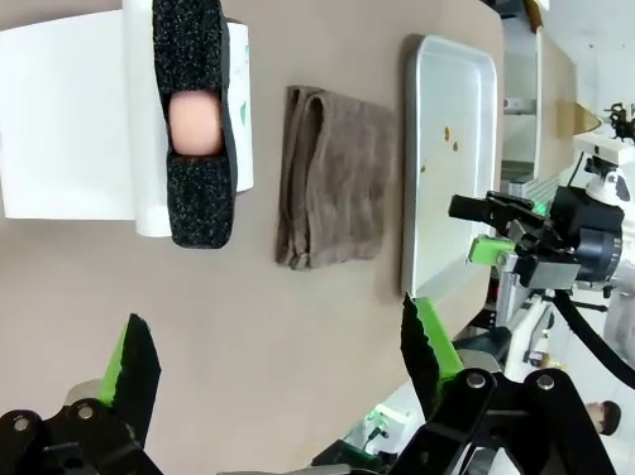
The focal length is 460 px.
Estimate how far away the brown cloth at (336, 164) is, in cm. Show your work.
Actual size ≈ 16.0 cm
Endpoints: (329, 264), (342, 97)
Size in pixels = sqrt((342 - 329)^2 + (264 - 97)^2) = 168 px
Depth = focal length * actual size / size in pixels = 460 * 16.0 / 168 = 43.8 cm
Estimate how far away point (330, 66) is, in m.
0.416
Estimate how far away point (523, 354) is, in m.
2.097
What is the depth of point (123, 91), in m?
0.201
